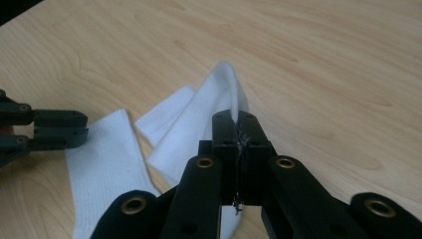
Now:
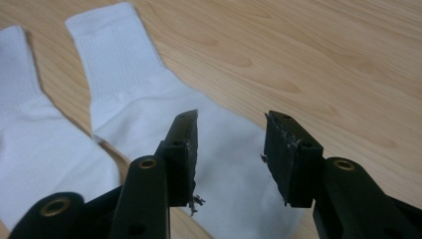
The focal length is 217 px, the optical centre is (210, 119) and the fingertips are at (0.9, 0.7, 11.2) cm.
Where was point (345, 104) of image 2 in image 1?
out of view
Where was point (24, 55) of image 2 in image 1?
[130, 141]
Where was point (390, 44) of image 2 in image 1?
out of view
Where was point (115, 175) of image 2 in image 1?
out of view
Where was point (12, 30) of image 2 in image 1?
[118, 115]
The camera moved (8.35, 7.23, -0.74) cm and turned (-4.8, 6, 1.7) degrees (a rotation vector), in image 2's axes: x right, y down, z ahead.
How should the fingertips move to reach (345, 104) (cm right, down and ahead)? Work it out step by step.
Match in image 1: out of view, so can't triangulate
Depth ≈ 18.5 cm
Right of the camera = (x − centre x) × depth ÷ focal length = (345 − 210) × 18.5 ÷ 217 = 11.5 cm
Down from the camera = (y − centre y) × depth ÷ focal length = (104 − 119) × 18.5 ÷ 217 = -1.3 cm
From the fingertips = (right, down, depth) − fingertips = (11.5, -1.3, 18.5) − (0.9, 0.7, 11.2) = (10.6, -2.0, 7.3) cm
Between the fingers? no
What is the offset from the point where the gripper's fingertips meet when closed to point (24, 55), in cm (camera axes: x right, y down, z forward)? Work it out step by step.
Match in image 1: (130, 141)
Lens distortion: small
With the camera's turn undone = (130, 141) rotated by (4.8, -6, -1.7) degrees = (104, 126)
Shift in x = 104 − 24 = 80 px
Pixels from centre = 104 − 210 = -106 px
Depth = (focal length × move right − pixels from centre × move ahead) ÷ shift = (217 × 8.35 − (-106) × (-0.74)) ÷ 80 = (1811.95 − 78.44) ÷ 80 = 1733.51 ÷ 80 = 21.7 cm
Right of the camera ≈ -18.8 cm
Down from the camera ≈ -6.4 cm
From the fingertips = (right, down, depth) − fingertips = (-18.8, -6.4, 21.7) − (0.9, 0.7, 11.2) = (-19.7, -7.1, 10.5) cm
Between the fingers? no
